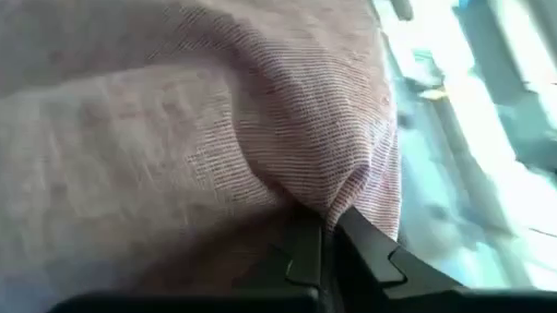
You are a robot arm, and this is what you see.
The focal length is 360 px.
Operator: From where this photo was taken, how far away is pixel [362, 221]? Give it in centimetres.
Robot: 8.5
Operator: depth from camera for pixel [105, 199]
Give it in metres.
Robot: 0.085
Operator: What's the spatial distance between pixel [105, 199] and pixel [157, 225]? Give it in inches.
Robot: 0.5
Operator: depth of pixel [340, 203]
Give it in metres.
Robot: 0.089
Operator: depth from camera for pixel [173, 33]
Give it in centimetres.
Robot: 9.9
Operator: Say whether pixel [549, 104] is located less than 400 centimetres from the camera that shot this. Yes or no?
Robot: yes
